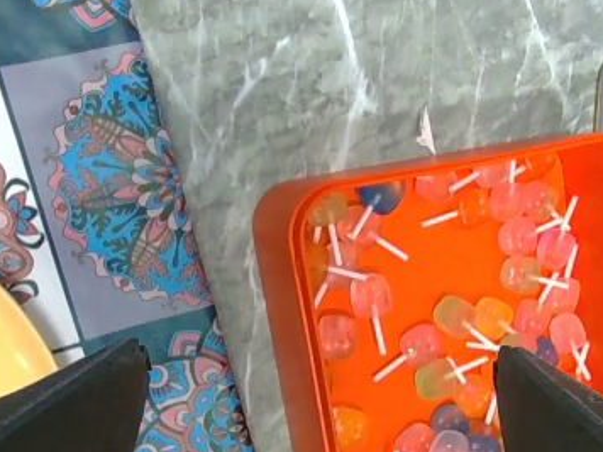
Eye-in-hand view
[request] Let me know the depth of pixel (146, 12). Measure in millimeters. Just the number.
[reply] 291
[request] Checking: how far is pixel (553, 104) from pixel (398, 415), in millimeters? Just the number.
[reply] 192
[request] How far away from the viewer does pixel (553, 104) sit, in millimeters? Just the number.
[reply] 368
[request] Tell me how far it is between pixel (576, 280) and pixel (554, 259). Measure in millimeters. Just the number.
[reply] 21
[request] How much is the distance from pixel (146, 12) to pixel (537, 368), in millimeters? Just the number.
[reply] 233
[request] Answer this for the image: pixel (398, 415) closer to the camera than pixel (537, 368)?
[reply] no
